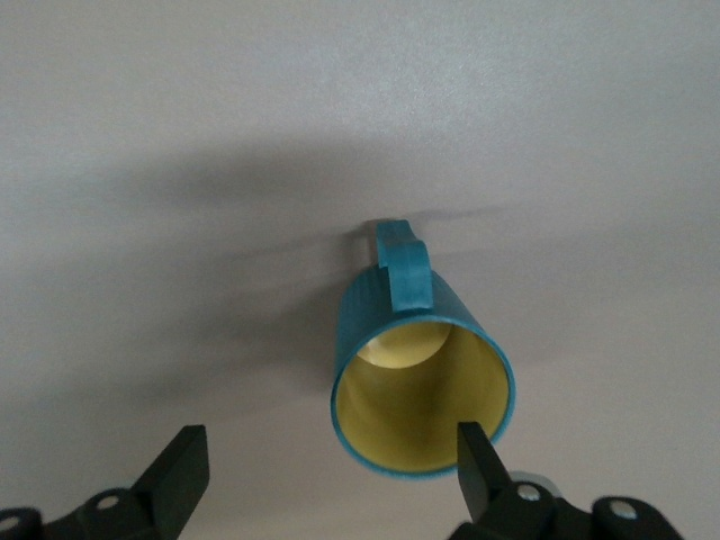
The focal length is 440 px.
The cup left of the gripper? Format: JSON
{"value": false}
